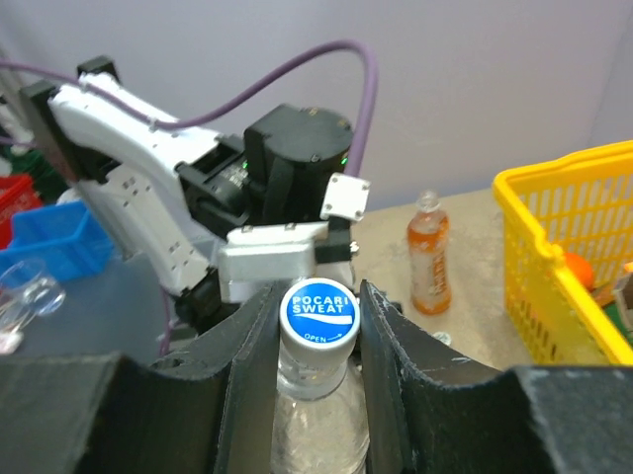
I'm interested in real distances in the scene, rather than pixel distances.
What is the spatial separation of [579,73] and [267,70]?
57.7 centimetres

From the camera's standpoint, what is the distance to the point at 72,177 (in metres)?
0.44

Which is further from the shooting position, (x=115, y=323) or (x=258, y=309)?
(x=115, y=323)

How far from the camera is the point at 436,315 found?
2.064ft

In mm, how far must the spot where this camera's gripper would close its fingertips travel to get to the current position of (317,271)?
27

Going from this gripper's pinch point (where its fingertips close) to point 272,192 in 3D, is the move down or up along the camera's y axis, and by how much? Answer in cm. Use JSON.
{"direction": "up", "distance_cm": 5.0}

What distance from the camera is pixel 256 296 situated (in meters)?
0.12

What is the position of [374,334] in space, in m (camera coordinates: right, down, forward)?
(0.012, 0.022, 0.092)

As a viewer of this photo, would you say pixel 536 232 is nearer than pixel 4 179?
Yes

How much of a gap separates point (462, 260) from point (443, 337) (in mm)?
175

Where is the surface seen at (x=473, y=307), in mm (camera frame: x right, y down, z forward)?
(241, 105, 627)

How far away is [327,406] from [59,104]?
37.8 cm

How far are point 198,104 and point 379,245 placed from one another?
0.43m

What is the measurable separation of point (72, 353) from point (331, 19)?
74.1cm

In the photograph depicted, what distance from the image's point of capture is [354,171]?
181 mm

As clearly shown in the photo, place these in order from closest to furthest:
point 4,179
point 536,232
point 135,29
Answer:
point 536,232 → point 135,29 → point 4,179

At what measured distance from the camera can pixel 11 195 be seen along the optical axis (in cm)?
97.6

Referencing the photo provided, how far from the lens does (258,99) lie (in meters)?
0.71

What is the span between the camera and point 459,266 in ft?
2.29

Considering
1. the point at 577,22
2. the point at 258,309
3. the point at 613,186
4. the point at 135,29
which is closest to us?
the point at 258,309

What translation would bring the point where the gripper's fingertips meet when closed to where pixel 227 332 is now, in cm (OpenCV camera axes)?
(-2.2, 0.4, -5.6)

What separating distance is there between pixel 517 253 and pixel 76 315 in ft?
2.65

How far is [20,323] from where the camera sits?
77.2 cm

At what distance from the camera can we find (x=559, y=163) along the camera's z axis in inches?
18.61

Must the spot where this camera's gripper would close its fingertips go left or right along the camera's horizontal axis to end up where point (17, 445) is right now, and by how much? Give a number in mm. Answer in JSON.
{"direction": "left", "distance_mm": 22}

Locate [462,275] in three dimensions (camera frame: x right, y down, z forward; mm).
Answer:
(242, 56, 680)

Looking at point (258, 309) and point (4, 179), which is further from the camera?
point (4, 179)
